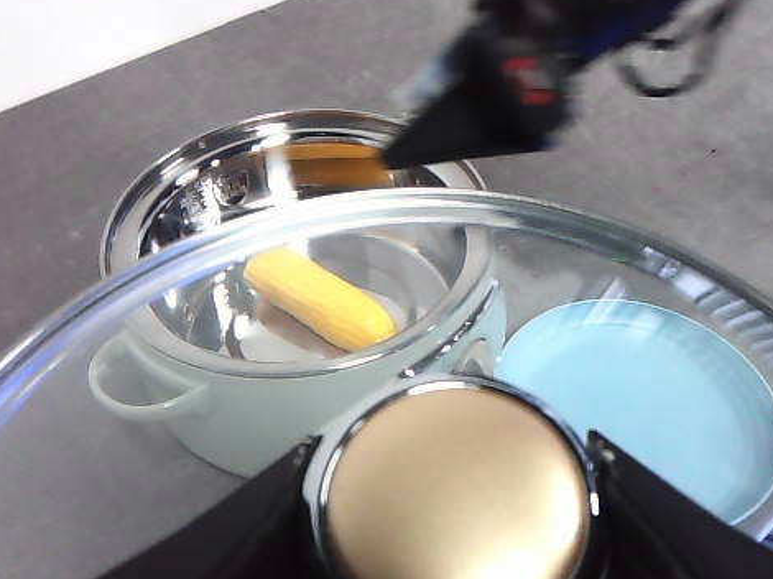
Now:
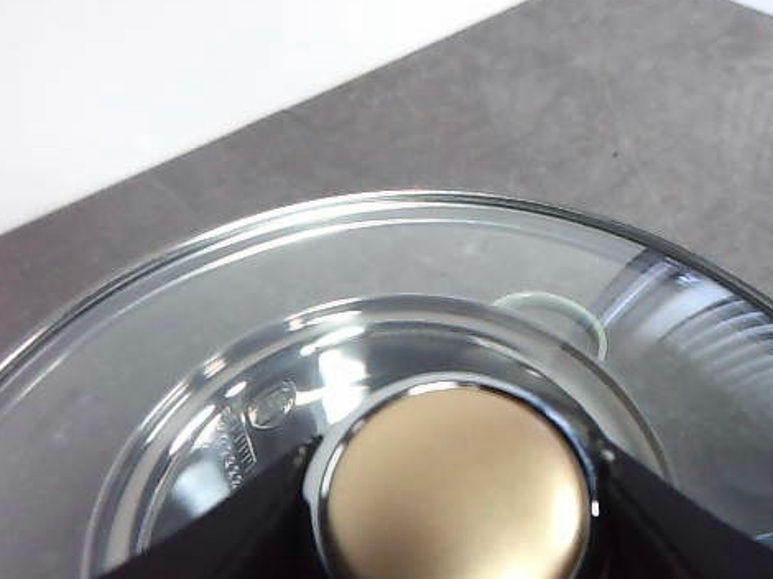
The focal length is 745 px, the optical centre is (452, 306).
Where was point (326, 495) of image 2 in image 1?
moved
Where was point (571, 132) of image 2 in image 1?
hidden
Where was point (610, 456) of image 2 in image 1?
on the gripper
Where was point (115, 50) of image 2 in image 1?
out of view
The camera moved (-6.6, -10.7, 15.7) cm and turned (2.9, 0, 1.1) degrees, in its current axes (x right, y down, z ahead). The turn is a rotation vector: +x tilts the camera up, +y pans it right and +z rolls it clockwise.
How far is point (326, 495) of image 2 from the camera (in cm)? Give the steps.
In image 1: it moved, so can't triangulate
Estimated depth ≈ 10.2 cm
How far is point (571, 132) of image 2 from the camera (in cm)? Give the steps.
In image 1: hidden, so can't triangulate
Estimated depth ≈ 74.2 cm
